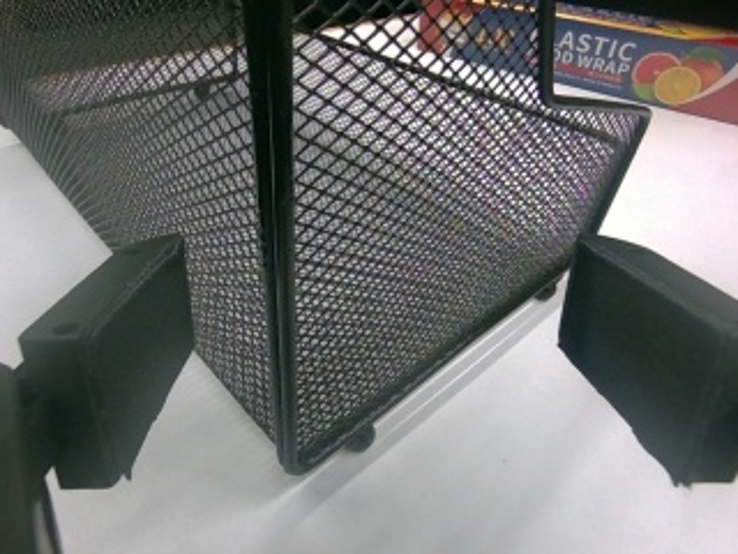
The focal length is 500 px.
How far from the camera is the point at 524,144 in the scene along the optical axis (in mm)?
137

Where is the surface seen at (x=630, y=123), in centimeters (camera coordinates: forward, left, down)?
(18.4, -9.4, -5.5)

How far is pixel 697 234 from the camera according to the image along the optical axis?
290 mm

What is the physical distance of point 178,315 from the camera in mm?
96

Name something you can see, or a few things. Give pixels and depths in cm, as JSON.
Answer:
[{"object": "wrap box", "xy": [690, 70], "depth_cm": 42.6}]

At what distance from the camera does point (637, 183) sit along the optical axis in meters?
0.335

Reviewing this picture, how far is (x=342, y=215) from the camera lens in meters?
0.099

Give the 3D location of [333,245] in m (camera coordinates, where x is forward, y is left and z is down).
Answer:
(0.102, 0.007, -0.006)

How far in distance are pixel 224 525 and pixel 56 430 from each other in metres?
0.085

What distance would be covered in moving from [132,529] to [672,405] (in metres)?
0.136

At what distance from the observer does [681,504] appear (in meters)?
0.158

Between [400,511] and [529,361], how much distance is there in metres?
0.083

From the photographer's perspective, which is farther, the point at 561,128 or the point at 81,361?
the point at 561,128

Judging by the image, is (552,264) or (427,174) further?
(552,264)

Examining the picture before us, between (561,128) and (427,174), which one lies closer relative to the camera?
(427,174)

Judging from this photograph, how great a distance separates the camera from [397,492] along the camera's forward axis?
0.152m

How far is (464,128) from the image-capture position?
0.374 feet

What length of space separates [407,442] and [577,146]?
0.362 feet
